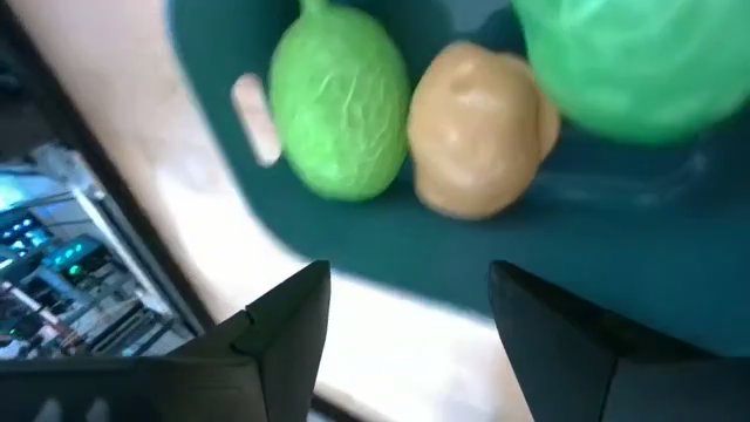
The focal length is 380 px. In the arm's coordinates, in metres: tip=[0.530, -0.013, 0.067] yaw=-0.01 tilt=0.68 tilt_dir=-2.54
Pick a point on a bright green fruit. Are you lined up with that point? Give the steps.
Bright green fruit: at (340, 81)
Going straight down, the gripper lands at: (491, 177)
Offset right in the image ≈ -0.038 m
Offset up in the image ≈ 0.045 m
Image right, in the arm's axes = (cos(yaw), sin(yaw)) = (cos(-0.01), sin(-0.01)) = (1.000, -0.010)
Image up, in the arm's axes = (-sin(yaw), cos(yaw)) = (0.010, 1.000)
Move = offset right × image right + offset up × image up = -0.038 × (1.000, -0.010) + 0.045 × (0.010, 1.000) = (-0.038, 0.045) m
New position = tip + move = (0.530, -0.013) + (-0.038, 0.045) = (0.492, 0.032) m
Length of the move = √((-0.038)² + 0.045²) = 0.059 m
Lined up (within 0.02 m)? 0.059 ≥ 0.02, so no
